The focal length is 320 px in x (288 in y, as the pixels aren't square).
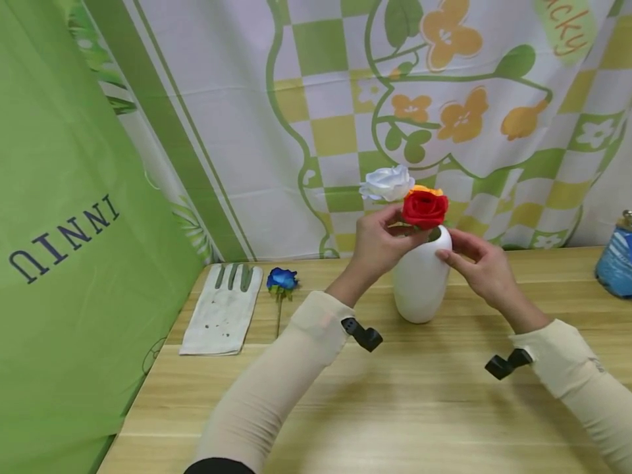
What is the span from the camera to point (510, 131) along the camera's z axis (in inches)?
18.74

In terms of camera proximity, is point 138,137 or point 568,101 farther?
point 138,137

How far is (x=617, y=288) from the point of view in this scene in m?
0.56

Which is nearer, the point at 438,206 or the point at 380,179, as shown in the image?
the point at 438,206

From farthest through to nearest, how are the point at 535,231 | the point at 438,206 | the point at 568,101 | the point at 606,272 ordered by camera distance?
the point at 535,231
the point at 606,272
the point at 568,101
the point at 438,206

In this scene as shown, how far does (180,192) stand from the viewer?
2.356ft

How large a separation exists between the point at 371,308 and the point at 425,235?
29.9cm

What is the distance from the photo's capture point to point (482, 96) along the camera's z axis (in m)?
0.47

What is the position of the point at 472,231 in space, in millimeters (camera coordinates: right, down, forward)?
(338, -14, 663)

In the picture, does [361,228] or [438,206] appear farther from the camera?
[361,228]

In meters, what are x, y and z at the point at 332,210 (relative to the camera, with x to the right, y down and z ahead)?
(0.035, -0.060, 0.656)

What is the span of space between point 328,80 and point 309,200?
24.7 centimetres

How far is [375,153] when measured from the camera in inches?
21.77

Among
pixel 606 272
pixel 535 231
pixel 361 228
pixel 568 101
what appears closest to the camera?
pixel 361 228

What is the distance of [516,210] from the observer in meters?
0.64

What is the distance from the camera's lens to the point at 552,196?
0.60 m

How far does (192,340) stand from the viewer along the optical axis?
66.8 centimetres

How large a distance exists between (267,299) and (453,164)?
1.613 ft

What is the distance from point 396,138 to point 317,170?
155 millimetres

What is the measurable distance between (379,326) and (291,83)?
0.49 meters

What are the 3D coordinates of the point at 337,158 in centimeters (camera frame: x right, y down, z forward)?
(3.9, -15.5, 57.0)

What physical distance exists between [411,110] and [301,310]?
376 millimetres

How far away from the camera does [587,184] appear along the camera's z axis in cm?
56.9
